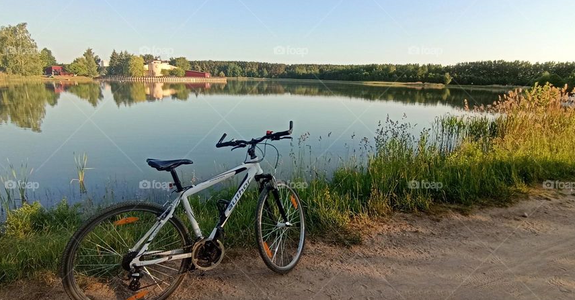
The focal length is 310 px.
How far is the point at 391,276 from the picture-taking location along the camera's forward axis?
2809mm

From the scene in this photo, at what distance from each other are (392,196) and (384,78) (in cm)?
7917

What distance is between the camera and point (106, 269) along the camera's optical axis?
8.43ft

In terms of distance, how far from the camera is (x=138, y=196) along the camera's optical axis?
613 cm

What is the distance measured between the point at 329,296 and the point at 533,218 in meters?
3.18

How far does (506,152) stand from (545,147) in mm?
907

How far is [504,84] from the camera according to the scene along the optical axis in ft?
201

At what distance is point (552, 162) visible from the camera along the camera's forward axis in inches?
227

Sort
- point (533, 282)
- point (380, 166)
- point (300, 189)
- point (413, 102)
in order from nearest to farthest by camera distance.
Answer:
point (533, 282) < point (300, 189) < point (380, 166) < point (413, 102)

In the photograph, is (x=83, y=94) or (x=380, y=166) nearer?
(x=380, y=166)

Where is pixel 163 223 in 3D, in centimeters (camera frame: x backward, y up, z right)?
(-220, -52, -88)

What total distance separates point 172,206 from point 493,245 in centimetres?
328

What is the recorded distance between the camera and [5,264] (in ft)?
8.29

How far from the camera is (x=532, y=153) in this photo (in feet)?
20.1

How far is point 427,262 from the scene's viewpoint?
306cm

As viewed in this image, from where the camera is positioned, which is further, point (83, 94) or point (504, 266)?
point (83, 94)

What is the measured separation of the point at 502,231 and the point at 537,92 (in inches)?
296

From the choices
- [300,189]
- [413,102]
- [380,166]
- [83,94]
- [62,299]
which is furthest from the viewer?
[83,94]

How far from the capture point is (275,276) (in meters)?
2.78

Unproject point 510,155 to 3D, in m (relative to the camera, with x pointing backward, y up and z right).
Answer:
(-6.05, -0.10, 4.19)

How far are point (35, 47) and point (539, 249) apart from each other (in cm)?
7843

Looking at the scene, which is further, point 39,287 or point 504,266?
point 504,266

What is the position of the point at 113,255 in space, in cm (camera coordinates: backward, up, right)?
(-269, -92, -152)
